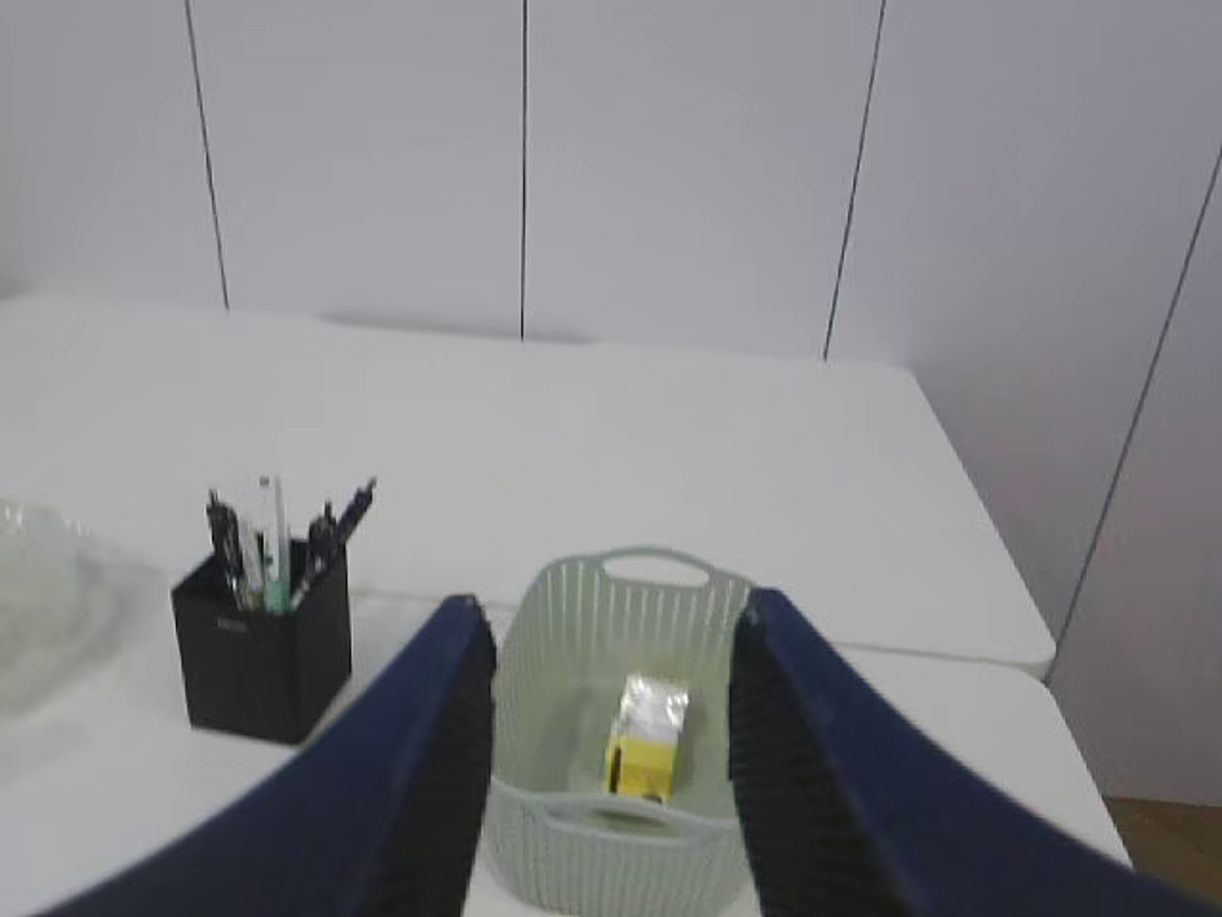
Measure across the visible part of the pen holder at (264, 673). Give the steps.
Physical size ≈ 9.9 cm
Edge pixels: (180, 653), (350, 646)
Size in pixels = sqrt((350 - 180)^2 + (653 - 646)^2) = 170 px
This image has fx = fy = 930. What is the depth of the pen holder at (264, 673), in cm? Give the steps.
Depth = focal length * physical size / size in pixels = 930 * 9.9 / 170 = 54.2 cm
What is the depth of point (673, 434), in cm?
99.8
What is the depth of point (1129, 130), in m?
1.048
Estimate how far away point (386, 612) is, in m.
0.687
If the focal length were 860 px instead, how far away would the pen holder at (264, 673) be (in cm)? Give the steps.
Depth = focal length * physical size / size in pixels = 860 * 9.9 / 170 = 50.1 cm
